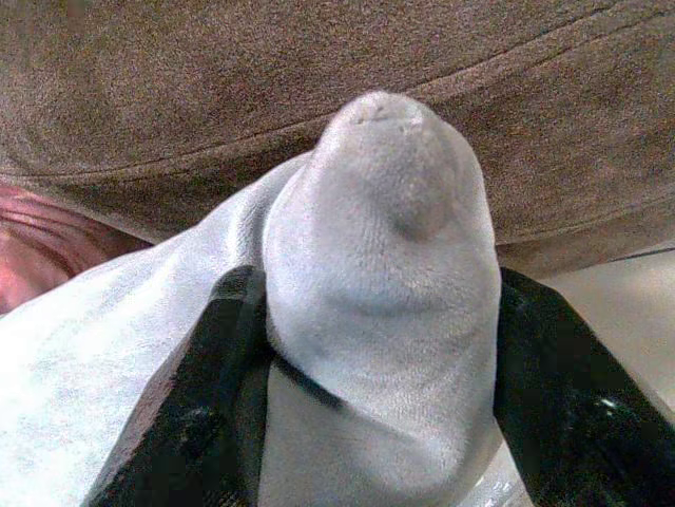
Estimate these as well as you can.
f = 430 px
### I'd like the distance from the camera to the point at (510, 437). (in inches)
It's 3.0 in away.

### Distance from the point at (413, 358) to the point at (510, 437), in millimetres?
Looks like 25 mm.

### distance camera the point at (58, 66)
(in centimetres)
About 15.4 cm.

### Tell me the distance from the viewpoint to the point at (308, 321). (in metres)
Maybe 0.072 m.

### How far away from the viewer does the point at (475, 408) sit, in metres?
Roughly 0.080 m from the viewpoint.

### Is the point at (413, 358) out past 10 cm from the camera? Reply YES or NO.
NO

